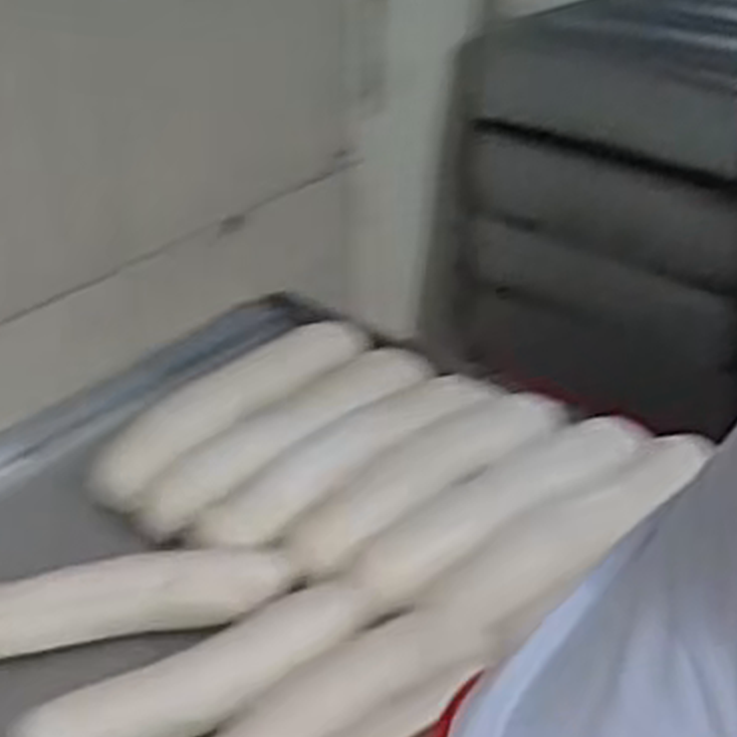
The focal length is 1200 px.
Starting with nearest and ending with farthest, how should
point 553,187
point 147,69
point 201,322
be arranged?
point 147,69
point 201,322
point 553,187

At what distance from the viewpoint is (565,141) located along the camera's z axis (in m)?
1.276

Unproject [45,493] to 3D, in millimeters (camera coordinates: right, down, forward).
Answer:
(-262, 101, 973)

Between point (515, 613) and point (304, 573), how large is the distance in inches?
5.60

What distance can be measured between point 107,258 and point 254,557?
0.351m

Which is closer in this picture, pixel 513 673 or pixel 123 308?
pixel 513 673

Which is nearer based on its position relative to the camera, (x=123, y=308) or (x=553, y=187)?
(x=123, y=308)

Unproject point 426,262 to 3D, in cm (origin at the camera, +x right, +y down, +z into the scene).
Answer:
(6.5, -11.8, 133.5)

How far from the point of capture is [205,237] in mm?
1120

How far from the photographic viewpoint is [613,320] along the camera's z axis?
130.3 centimetres

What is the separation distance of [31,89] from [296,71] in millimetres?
269

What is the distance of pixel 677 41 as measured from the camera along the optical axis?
50.33 inches

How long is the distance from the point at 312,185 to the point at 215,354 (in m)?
0.198

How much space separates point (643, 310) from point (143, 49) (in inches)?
23.04

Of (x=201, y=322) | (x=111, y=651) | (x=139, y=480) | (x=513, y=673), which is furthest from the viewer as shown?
(x=201, y=322)

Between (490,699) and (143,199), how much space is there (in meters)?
0.763

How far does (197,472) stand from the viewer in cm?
93.6

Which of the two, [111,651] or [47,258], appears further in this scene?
[47,258]

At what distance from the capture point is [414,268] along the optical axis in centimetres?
132.8

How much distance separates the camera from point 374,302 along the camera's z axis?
1316 mm

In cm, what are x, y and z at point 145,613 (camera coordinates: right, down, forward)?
(-14.9, 16.3, 81.0)

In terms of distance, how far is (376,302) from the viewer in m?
1.316

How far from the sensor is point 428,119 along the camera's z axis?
1.323 meters
